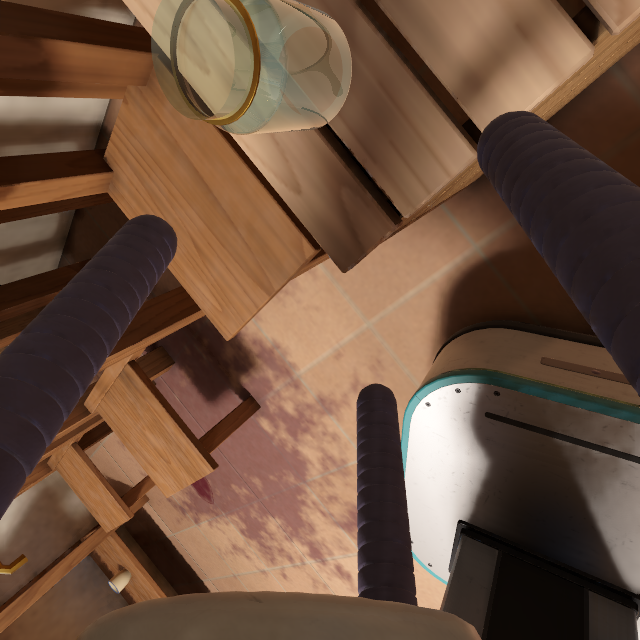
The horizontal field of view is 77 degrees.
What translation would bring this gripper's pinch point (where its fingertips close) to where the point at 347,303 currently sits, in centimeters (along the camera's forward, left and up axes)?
(81.5, -5.8, 2.3)

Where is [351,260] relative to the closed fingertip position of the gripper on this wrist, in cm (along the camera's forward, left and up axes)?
(19.3, -1.9, 3.3)

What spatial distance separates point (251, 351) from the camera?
1.201 metres

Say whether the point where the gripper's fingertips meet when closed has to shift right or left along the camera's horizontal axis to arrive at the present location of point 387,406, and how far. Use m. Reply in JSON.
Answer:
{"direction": "right", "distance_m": 0.020}

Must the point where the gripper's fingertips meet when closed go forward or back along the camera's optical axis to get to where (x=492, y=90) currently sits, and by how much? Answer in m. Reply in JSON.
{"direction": "forward", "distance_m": 0.099}

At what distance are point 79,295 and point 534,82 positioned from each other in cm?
25.6

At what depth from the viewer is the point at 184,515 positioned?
1.929m

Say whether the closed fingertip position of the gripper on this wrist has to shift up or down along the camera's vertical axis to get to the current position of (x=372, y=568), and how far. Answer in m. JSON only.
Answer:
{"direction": "down", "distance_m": 0.088}

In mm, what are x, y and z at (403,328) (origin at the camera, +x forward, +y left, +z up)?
(905, -188, -19)

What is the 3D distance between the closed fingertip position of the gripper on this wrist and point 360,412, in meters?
0.058

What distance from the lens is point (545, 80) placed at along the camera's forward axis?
0.736 feet

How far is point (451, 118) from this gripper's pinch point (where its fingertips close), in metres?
0.184

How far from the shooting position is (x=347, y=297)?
948 millimetres

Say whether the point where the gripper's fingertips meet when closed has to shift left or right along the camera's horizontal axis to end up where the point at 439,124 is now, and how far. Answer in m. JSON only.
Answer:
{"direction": "right", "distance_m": 0.070}

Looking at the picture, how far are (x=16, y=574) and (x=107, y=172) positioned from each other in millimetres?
2431

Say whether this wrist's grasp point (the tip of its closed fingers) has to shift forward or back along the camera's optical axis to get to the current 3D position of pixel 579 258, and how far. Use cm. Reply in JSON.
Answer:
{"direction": "back", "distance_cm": 8.2}

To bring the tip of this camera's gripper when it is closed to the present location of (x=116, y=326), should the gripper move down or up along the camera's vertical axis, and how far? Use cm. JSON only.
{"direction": "down", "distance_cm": 1.8}

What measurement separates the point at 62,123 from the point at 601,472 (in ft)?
4.480

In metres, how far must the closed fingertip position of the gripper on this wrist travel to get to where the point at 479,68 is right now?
0.186

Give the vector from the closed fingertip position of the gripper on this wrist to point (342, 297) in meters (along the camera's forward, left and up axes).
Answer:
(0.816, -0.047, 0.037)
